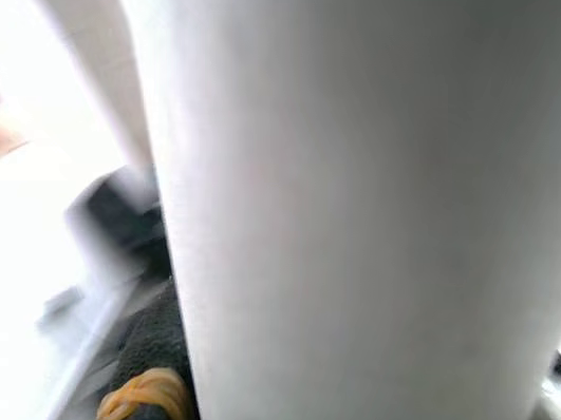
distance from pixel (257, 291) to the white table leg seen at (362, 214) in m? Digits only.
0.017
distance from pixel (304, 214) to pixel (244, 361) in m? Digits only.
0.026
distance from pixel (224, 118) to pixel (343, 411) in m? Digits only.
0.043
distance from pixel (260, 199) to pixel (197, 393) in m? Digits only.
0.038
